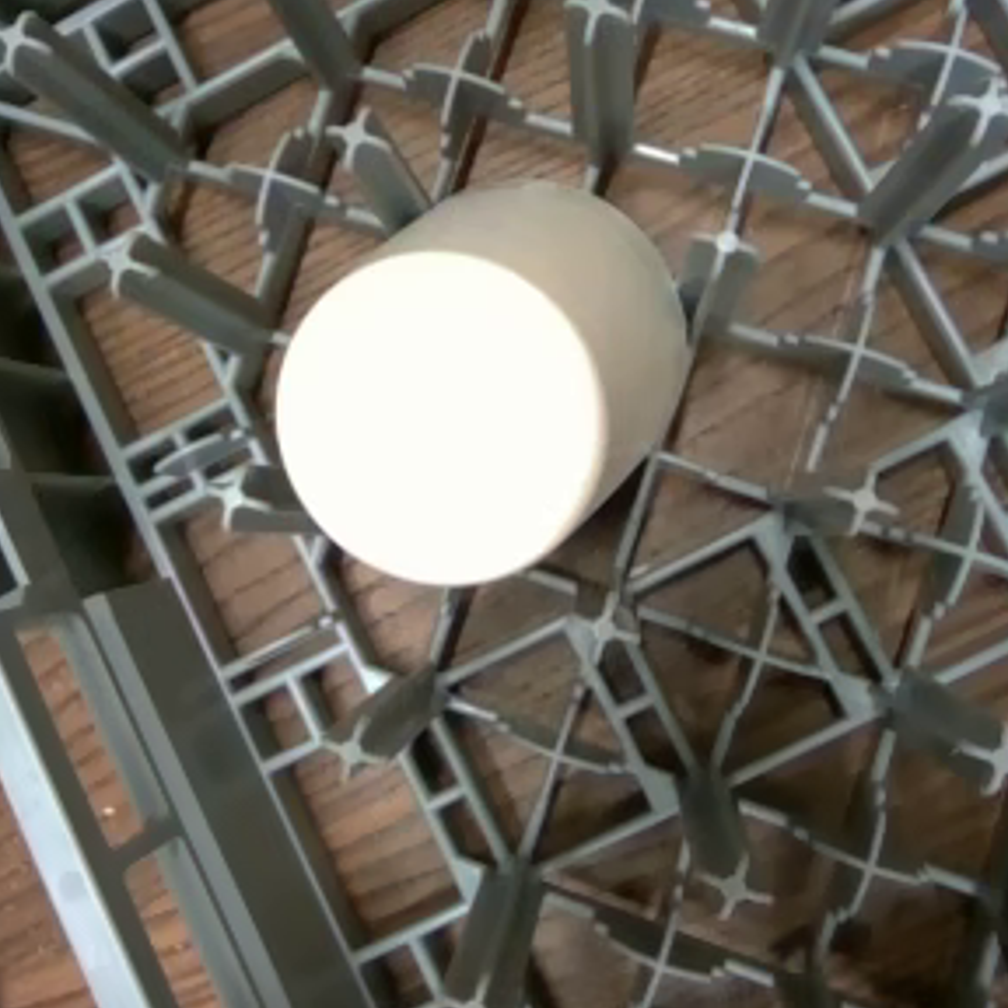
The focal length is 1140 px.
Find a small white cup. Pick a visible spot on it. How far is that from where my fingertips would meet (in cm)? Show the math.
Where the fingertips would meet: pixel (472, 866), depth ≈ 9.5 cm
Small white cup: pixel (481, 379), depth ≈ 18.5 cm
Ahead = object depth - fingertip depth = 18.5 - 9.5 = 9.0 cm
Right of the fingertips ≈ 0.1 cm
Down from the fingertips ≈ -4.6 cm
Distance = √(ahead² + right² + down²) = √(9.0² + 0.1² + (-4.6)²) = 10.1 cm
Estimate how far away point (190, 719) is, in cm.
27.2
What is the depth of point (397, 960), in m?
0.292
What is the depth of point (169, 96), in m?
0.316
